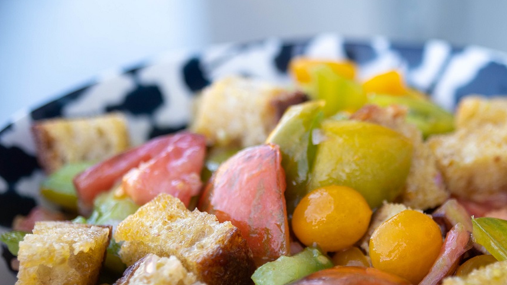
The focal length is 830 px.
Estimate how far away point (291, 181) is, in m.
0.227
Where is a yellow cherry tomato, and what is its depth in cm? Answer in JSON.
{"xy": [331, 217], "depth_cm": 21.5}
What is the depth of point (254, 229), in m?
0.216
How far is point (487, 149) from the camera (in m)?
0.248
